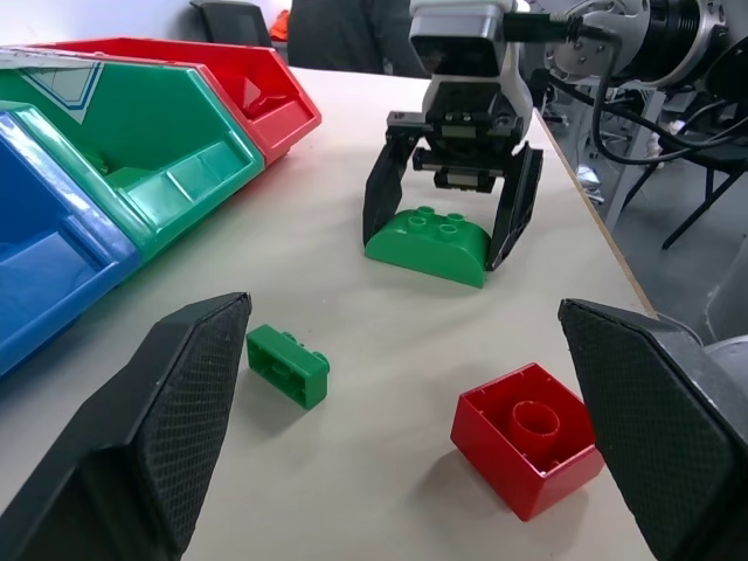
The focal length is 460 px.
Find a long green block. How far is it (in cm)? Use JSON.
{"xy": [427, 242], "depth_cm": 22.6}
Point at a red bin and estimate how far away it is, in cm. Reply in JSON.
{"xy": [276, 98], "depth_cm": 34.7}
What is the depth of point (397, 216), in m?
0.25
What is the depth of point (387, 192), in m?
0.26
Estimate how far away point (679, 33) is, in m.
0.28
